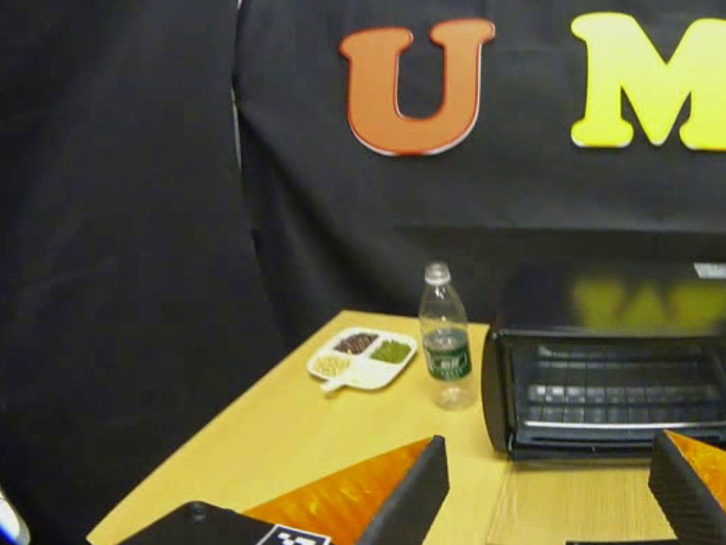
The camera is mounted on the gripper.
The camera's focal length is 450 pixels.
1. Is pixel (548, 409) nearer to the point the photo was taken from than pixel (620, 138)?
yep
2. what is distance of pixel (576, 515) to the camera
Depth: 341 mm.
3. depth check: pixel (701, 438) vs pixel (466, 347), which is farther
Pixel (466, 347) lies farther out.
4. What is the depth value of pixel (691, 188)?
579 mm.
